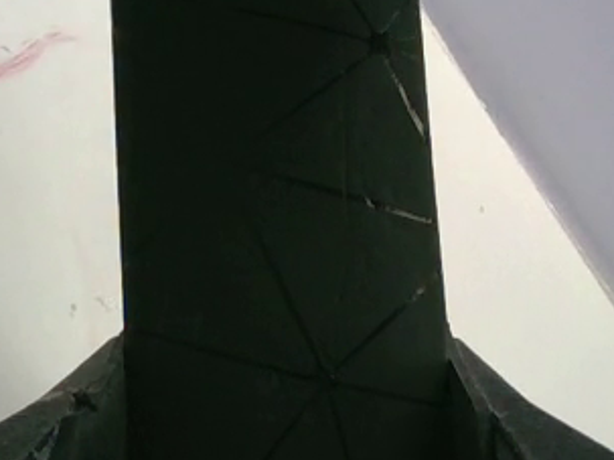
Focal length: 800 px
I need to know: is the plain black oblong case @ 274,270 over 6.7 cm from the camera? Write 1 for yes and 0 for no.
1
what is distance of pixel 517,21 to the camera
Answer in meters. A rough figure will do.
0.62 m
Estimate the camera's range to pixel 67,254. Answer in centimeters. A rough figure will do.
30 cm
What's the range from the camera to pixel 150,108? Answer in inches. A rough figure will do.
5 in
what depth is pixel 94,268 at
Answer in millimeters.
304 mm
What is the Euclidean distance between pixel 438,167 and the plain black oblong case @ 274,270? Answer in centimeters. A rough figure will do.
43 cm
